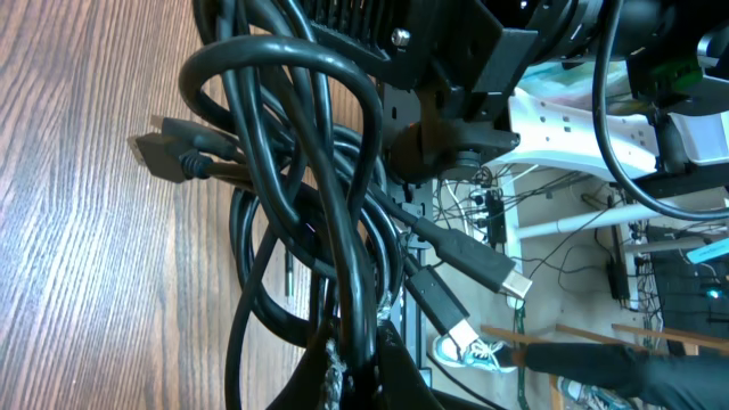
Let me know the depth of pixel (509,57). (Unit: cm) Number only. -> 13.3
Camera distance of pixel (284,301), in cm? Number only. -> 36.1
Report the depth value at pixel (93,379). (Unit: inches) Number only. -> 11.0
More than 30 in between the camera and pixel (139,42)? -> No
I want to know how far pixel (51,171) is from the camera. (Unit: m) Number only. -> 0.293
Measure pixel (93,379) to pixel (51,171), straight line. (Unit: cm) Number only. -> 16.7
